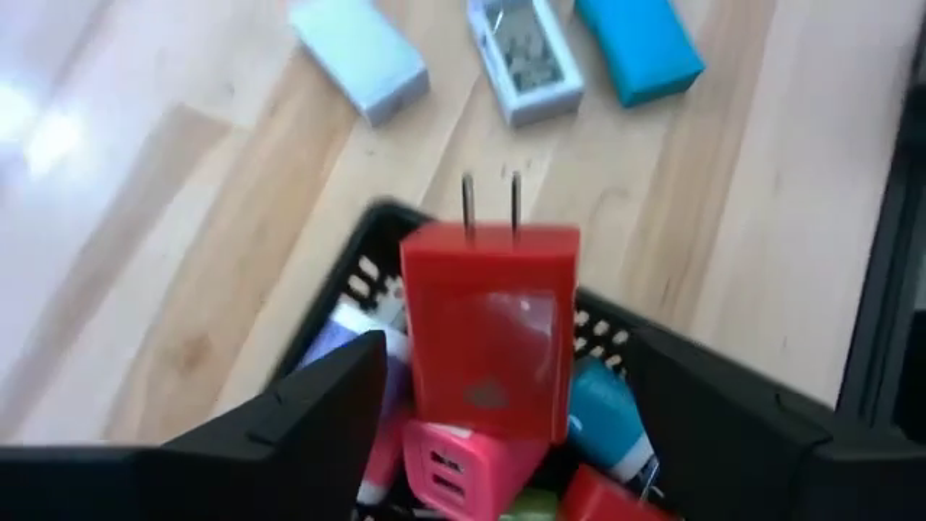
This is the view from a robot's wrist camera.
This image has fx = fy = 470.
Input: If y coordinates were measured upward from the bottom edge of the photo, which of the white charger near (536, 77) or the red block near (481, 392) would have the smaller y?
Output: The red block.
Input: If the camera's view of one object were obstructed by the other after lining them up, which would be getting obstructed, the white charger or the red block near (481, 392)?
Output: The white charger.
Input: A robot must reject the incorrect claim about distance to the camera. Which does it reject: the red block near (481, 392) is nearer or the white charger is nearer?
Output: The white charger is nearer.
